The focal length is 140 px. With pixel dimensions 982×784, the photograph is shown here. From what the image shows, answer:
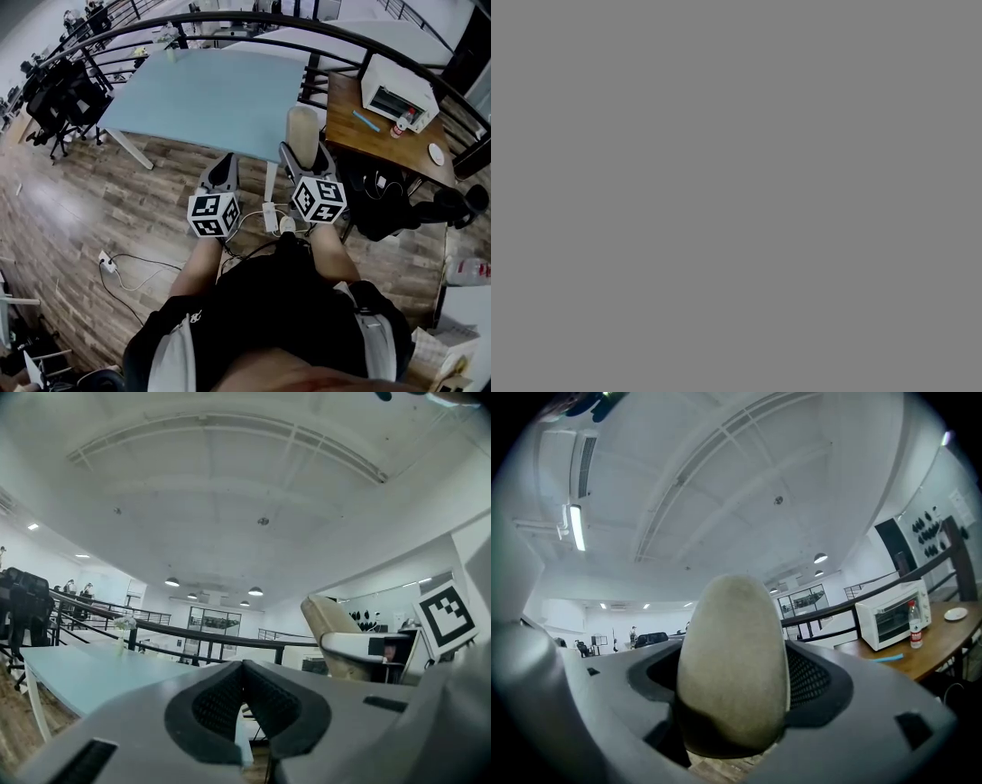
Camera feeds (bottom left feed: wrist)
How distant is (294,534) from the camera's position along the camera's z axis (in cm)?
330.5

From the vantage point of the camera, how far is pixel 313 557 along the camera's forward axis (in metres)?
3.640

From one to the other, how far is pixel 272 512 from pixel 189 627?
6.584 meters

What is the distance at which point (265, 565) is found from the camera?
4.818 m

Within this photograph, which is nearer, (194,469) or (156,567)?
(194,469)

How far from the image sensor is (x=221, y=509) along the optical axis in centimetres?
280.9

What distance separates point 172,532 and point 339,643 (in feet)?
14.398

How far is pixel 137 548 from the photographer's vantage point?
366.6cm

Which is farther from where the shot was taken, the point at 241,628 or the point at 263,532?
the point at 241,628

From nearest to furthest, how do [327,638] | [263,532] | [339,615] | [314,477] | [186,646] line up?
1. [327,638]
2. [339,615]
3. [314,477]
4. [263,532]
5. [186,646]

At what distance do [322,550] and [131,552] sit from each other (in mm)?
5676

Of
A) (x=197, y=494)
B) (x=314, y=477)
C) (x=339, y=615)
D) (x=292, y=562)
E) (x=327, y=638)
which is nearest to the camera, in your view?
(x=327, y=638)

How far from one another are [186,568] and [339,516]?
5.458m

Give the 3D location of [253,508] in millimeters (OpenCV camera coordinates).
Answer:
(197, -1738, 2706)

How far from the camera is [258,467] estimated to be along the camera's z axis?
1.855m

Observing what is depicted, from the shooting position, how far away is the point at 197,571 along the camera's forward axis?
563.4 centimetres

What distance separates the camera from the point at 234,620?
7.222 m

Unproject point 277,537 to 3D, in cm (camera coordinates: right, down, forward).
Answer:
(83.8, -135.5, 349.8)

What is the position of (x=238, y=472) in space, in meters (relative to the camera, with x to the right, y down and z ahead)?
(-0.097, -2.033, 1.981)

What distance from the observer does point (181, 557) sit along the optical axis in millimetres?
4705

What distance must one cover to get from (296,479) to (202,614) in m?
6.828

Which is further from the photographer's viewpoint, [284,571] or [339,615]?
[284,571]

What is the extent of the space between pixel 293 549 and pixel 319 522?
1199 millimetres
